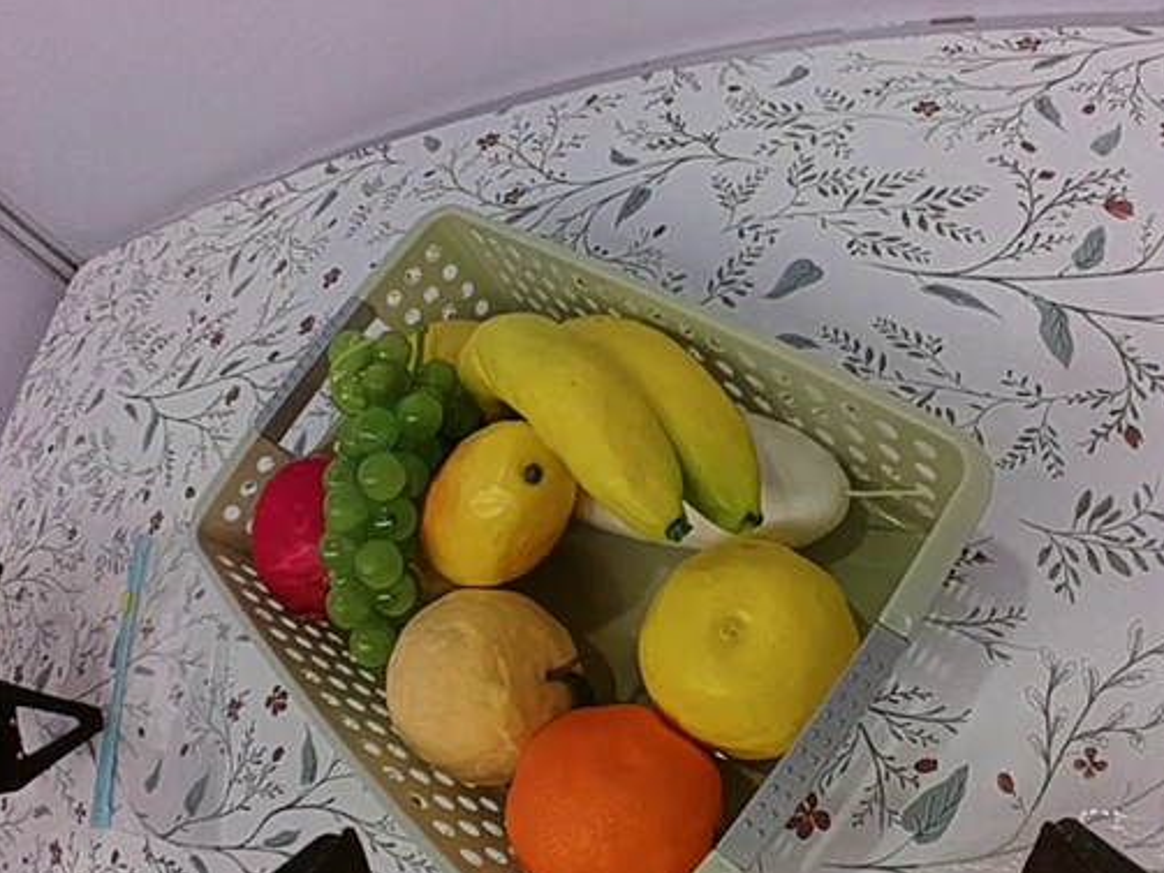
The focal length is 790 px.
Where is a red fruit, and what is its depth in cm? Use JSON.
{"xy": [290, 510], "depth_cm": 31.6}
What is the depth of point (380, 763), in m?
0.26
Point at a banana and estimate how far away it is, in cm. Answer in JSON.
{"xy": [706, 429], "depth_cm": 25.5}
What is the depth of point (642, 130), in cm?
46.6
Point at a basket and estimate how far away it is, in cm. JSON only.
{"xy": [468, 267], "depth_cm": 38.5}
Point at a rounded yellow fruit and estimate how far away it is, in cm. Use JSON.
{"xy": [746, 631], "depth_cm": 24.0}
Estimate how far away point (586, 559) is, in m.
0.34
